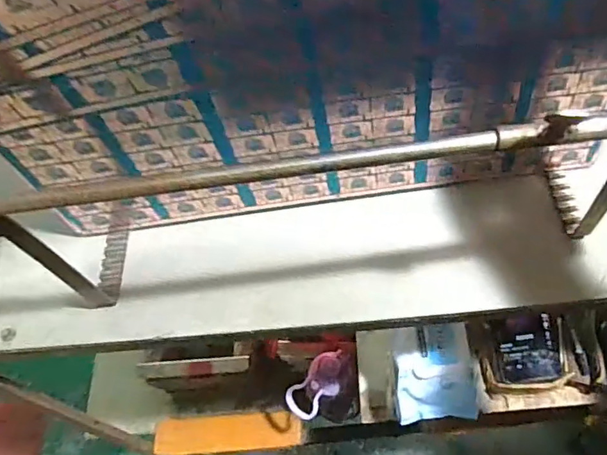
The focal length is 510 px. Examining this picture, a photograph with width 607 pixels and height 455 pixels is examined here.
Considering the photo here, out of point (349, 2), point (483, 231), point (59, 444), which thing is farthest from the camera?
point (59, 444)

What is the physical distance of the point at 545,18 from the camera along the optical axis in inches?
13.29

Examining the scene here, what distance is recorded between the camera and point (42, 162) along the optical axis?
1.496 feet

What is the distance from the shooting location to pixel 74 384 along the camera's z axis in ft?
3.898

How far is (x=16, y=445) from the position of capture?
1.564 meters

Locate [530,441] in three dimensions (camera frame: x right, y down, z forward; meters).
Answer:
(0.514, 0.485, 1.075)

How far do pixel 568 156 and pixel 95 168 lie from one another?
434mm

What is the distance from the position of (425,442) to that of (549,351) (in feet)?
2.094

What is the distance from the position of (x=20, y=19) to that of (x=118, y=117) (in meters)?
0.108

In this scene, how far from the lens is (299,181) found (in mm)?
492

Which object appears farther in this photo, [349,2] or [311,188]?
[311,188]

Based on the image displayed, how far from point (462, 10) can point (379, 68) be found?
0.073 metres

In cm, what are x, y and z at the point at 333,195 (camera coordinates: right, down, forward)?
(3.2, -3.1, 50.7)

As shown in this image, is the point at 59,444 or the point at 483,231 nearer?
the point at 483,231

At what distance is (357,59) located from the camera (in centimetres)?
37.0

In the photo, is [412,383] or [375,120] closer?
[375,120]

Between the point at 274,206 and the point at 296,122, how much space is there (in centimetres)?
11.2

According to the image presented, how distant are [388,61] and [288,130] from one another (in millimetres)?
104

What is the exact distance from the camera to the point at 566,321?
614 millimetres

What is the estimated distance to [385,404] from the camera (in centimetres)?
63.7

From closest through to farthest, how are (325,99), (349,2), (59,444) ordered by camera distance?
(349,2) < (325,99) < (59,444)

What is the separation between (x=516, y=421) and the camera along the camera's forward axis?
1067mm

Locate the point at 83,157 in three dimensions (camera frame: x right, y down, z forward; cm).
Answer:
(-17.9, -5.7, 45.1)
